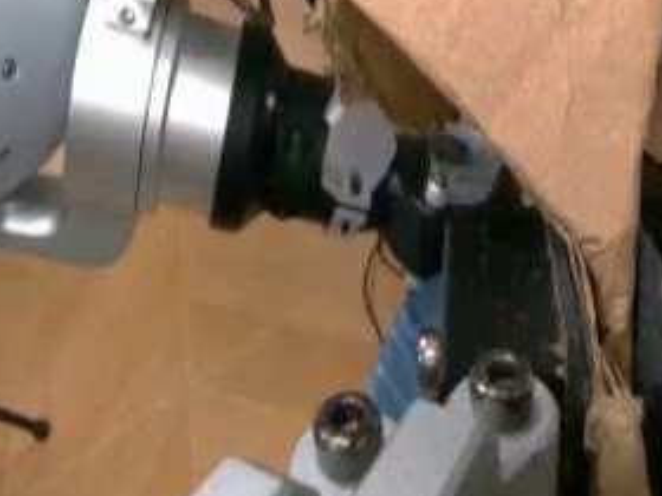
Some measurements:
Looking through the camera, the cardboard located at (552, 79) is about 11 cm away.
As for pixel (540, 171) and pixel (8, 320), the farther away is pixel (8, 320).
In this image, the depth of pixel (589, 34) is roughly 11 cm.
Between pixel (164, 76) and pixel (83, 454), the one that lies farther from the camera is pixel (83, 454).
